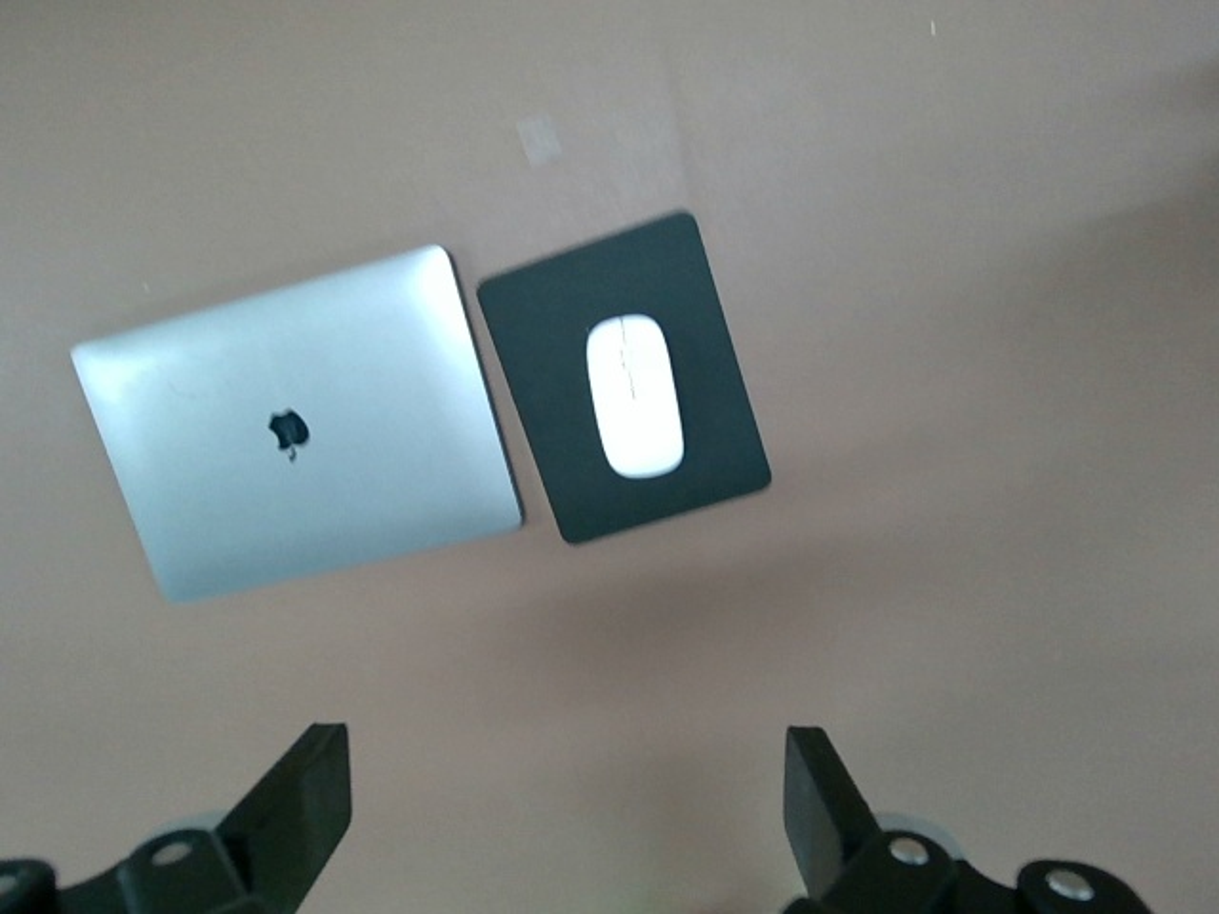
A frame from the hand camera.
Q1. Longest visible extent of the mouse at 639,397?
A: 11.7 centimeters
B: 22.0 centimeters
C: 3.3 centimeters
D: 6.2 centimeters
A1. A

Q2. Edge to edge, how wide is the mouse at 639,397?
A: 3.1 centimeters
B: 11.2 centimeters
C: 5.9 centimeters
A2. C

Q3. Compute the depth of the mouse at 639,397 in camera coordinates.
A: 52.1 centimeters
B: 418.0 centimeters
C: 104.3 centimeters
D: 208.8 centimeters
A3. A

